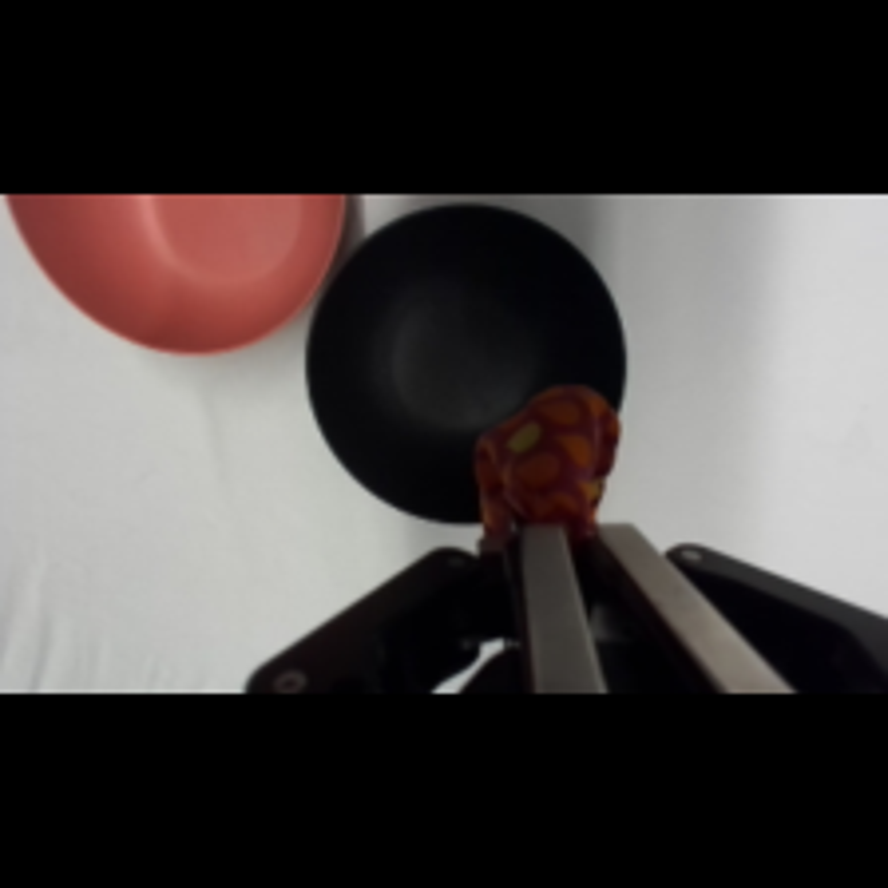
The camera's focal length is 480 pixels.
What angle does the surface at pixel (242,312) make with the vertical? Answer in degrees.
around 35 deg
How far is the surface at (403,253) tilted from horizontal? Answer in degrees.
around 66 deg
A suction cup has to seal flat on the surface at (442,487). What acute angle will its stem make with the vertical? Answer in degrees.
around 63 deg
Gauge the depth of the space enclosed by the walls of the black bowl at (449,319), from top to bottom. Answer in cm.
around 6 centimeters
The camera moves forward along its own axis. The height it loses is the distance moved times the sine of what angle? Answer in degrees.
around 75 deg
